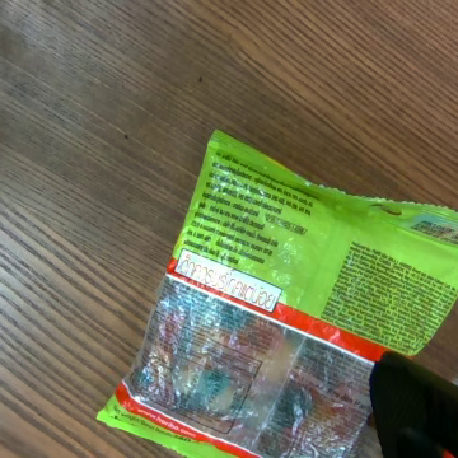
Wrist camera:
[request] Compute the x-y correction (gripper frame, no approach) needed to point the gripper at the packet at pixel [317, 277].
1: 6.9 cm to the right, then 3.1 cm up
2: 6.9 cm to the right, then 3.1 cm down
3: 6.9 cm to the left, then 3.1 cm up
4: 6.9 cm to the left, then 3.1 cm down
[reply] 2
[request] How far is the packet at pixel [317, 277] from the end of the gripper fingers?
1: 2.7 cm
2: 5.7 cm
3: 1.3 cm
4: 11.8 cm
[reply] 4
